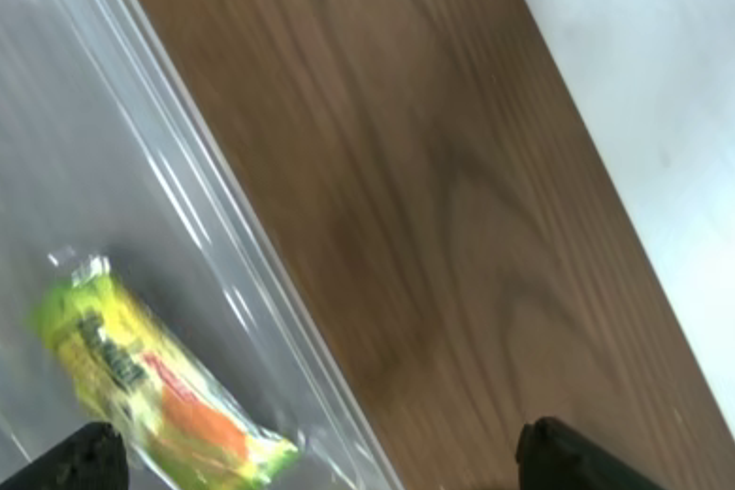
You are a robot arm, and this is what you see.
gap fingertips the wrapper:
19.0 centimetres
